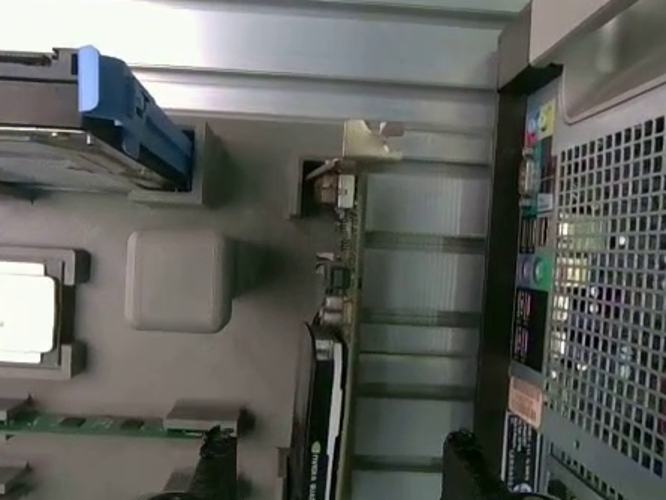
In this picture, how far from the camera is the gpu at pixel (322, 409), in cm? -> 23.0 cm
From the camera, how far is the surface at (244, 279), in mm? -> 303 mm
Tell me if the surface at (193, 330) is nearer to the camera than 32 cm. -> Yes
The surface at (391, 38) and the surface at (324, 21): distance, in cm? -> 3.6 cm
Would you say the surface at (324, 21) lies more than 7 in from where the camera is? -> Yes
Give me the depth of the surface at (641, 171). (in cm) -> 19.8 cm
